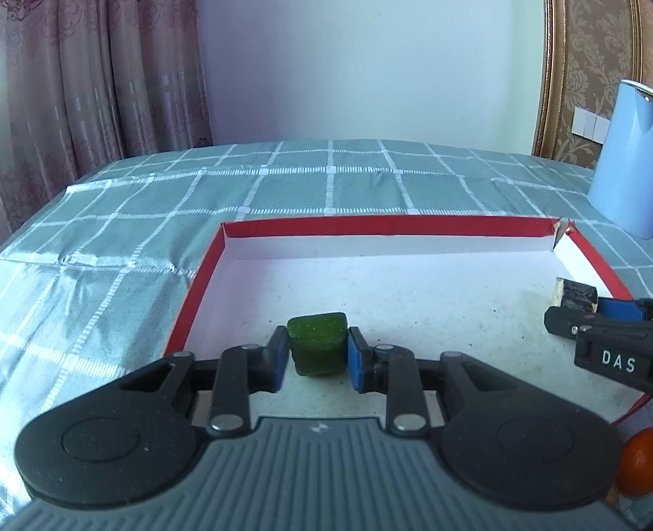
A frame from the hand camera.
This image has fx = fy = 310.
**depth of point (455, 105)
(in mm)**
866 millimeters

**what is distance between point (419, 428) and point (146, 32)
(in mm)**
1232 millimeters

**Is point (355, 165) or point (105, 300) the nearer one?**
point (105, 300)

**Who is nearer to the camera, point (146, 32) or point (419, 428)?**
point (419, 428)

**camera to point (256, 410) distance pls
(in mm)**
148 millimeters

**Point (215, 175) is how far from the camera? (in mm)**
405 millimeters

